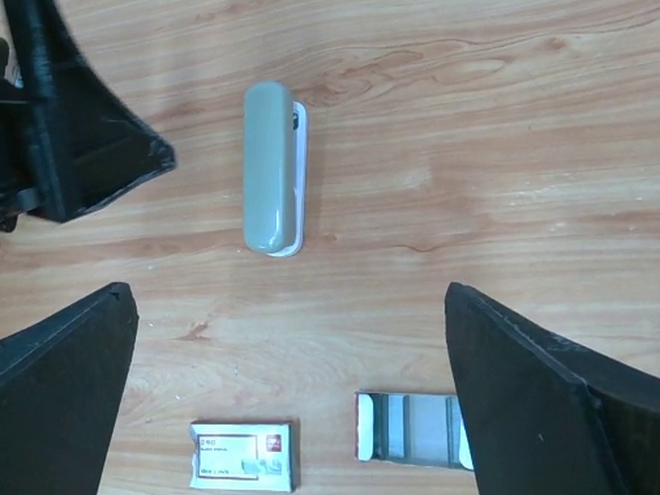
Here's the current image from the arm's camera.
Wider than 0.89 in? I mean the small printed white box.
Yes.
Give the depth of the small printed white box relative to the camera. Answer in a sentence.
Seen from the camera, the small printed white box lies at a depth of 13.5 in.
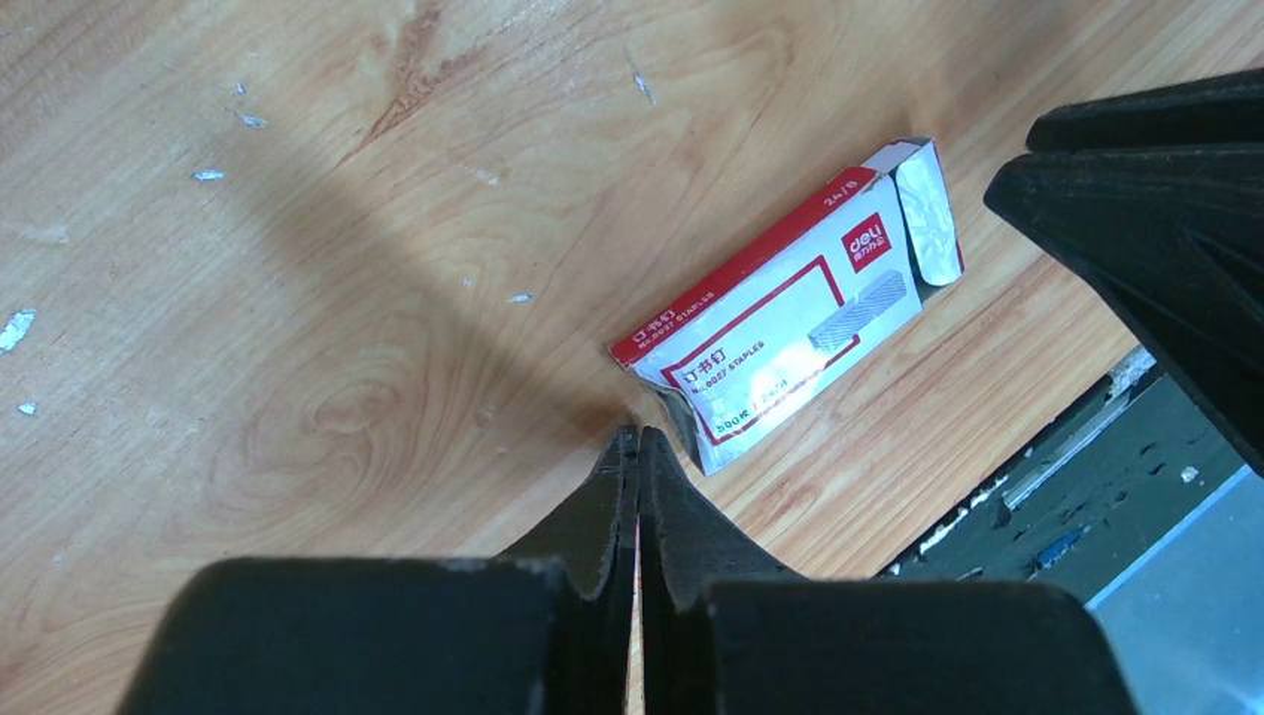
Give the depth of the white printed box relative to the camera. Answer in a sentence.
Seen from the camera, the white printed box lies at a depth of 5.4 in.
